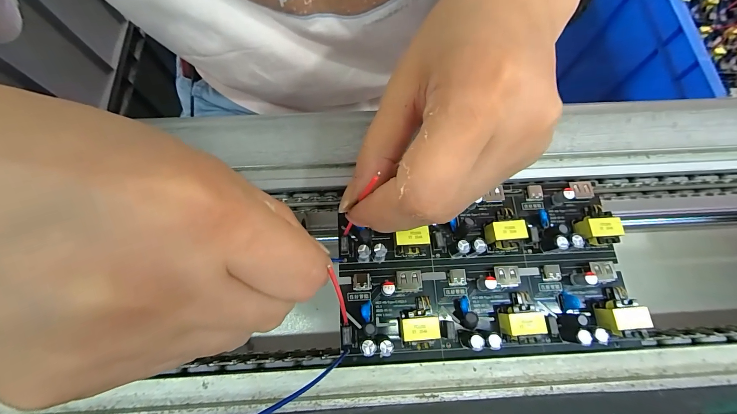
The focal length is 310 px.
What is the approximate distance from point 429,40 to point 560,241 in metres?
0.12

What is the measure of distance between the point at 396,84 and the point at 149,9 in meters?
0.17

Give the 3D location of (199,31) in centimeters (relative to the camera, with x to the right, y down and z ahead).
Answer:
(-11.2, -11.6, 20.6)

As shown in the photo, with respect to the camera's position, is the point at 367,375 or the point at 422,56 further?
the point at 367,375

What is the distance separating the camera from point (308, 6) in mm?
205

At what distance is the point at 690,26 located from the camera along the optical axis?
433mm

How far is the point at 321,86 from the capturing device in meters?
0.26

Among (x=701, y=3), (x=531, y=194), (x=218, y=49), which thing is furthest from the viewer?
(x=701, y=3)

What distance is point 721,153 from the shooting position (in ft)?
0.60

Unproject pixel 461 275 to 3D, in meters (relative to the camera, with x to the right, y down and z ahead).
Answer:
(0.050, 0.037, 0.168)

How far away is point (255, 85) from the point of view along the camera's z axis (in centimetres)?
25.4

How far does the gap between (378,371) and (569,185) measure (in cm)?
14.9

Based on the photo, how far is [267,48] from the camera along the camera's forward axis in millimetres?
226

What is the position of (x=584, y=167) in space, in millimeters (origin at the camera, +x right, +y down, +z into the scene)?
(129, -24, 187)

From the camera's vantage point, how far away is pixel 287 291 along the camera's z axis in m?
0.10

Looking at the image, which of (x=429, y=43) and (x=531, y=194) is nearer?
(x=429, y=43)

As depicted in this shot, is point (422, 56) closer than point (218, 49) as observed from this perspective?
Yes

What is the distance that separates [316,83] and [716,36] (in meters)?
0.70

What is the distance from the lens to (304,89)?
0.857 ft

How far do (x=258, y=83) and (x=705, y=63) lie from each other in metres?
0.57

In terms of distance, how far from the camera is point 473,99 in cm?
9.1

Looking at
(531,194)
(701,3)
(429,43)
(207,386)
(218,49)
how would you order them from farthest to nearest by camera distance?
(701,3) → (218,49) → (531,194) → (207,386) → (429,43)

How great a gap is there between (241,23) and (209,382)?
0.710 feet
